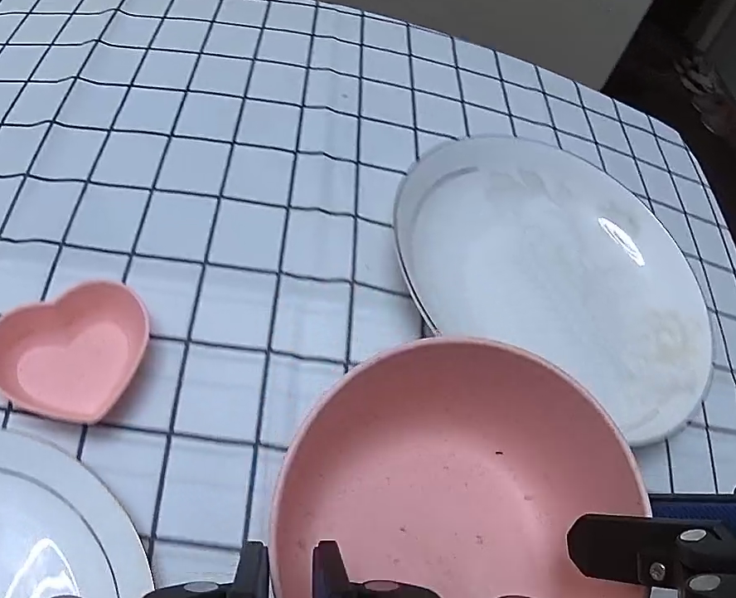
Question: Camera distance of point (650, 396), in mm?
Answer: 318 mm

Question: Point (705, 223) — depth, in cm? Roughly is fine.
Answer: 46 cm

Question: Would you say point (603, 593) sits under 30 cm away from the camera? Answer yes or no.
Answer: Yes

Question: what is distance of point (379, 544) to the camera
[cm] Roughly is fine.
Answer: 17 cm

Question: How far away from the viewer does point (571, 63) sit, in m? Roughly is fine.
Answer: 1.22 m

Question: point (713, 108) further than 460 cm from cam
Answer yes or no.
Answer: No

